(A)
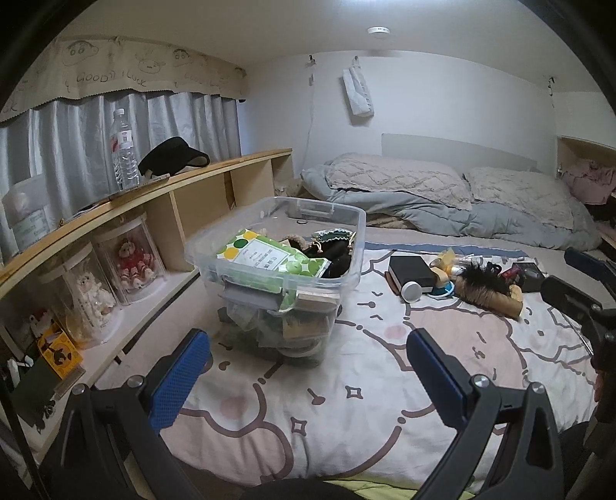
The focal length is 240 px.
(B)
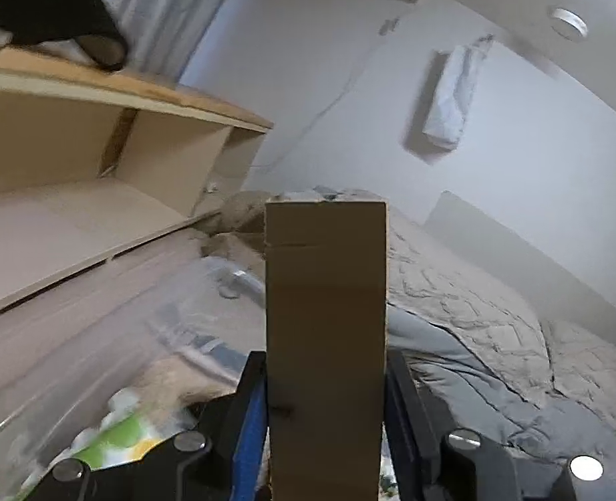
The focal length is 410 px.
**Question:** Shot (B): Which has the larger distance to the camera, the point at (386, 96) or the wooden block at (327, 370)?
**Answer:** the point at (386, 96)

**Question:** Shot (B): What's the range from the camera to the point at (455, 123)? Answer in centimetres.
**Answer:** 106.4 centimetres

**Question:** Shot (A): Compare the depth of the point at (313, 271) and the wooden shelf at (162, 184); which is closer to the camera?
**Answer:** the point at (313, 271)

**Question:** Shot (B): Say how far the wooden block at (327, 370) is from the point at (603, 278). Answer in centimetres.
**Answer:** 153.0 centimetres

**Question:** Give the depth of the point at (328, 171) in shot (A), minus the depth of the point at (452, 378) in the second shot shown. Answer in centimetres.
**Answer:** 24.8 centimetres

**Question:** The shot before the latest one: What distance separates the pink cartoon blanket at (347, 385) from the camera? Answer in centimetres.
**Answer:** 33.7 centimetres

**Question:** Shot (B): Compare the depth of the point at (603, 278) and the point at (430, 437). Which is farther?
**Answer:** the point at (603, 278)

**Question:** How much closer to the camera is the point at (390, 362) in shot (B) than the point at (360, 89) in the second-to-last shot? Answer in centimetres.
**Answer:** 91.9 centimetres

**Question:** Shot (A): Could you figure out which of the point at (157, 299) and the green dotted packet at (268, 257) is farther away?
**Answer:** the point at (157, 299)

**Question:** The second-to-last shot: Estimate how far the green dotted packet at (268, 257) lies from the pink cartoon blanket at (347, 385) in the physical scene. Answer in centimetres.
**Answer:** 24.0 centimetres

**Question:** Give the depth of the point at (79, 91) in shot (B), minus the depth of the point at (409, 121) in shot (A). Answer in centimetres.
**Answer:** -75.5 centimetres

